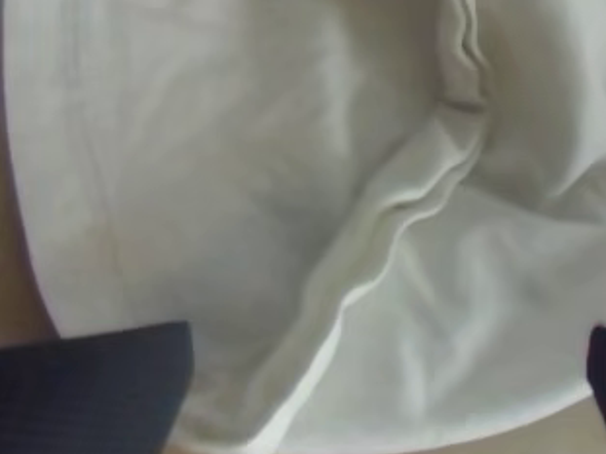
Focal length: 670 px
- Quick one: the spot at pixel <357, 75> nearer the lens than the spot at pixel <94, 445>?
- nope
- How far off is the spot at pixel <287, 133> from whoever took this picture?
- 240 mm
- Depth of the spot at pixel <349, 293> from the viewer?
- 202 mm
